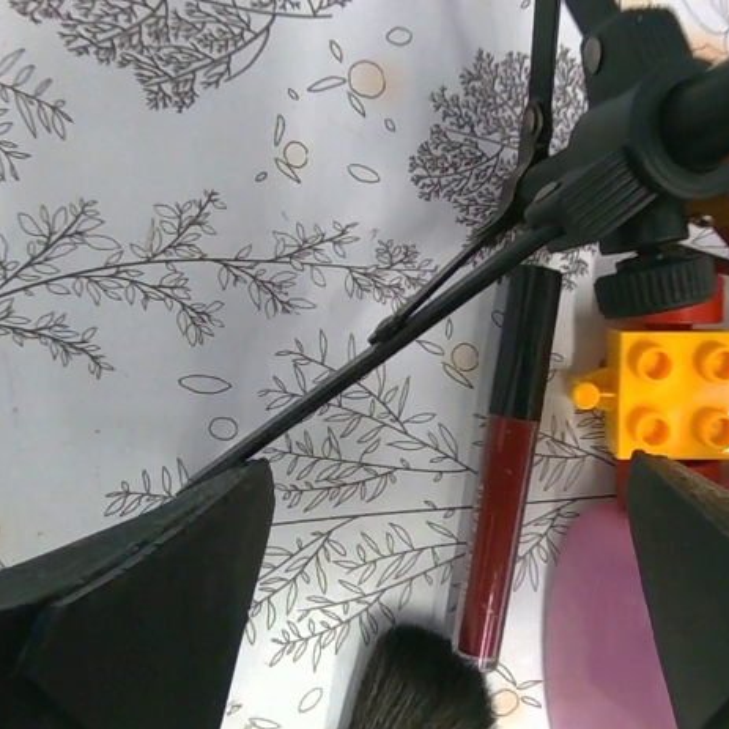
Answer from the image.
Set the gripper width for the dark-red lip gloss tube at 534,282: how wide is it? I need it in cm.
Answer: 1.3 centimetres
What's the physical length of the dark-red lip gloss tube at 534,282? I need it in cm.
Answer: 10.2 centimetres
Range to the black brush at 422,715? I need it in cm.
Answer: 16.3 centimetres
